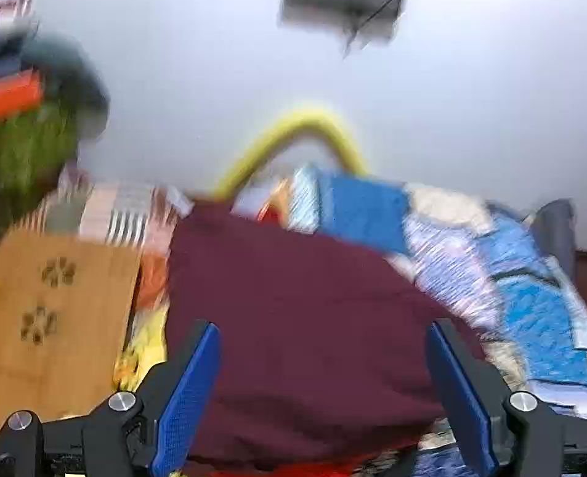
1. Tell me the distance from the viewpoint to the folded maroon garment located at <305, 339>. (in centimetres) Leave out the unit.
26.9
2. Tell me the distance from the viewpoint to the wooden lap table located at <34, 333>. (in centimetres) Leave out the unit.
46.4
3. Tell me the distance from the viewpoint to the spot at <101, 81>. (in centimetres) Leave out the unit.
122.6
